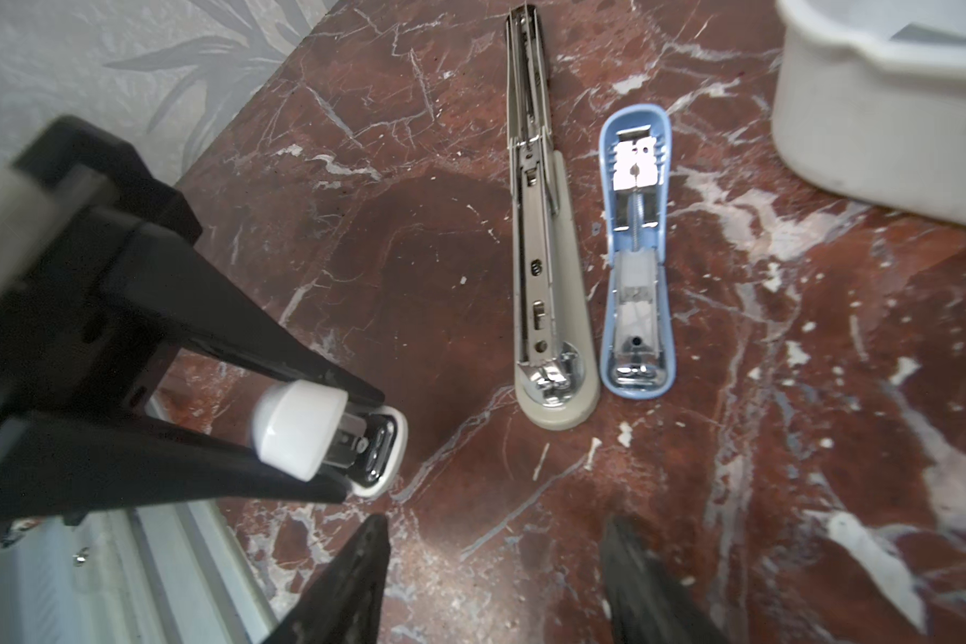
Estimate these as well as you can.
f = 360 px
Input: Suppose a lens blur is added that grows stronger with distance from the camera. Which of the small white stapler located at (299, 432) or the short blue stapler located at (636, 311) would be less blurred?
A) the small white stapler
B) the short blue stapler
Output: A)
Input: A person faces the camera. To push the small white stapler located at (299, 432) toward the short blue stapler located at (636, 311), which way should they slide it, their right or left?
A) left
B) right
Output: A)
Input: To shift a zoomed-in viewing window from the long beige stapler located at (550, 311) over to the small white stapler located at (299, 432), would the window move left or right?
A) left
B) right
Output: A)
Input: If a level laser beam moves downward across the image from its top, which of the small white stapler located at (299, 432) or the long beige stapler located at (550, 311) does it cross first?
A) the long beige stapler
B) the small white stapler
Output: A)
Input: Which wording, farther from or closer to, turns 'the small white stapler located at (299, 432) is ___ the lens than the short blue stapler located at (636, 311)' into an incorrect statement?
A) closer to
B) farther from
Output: B)
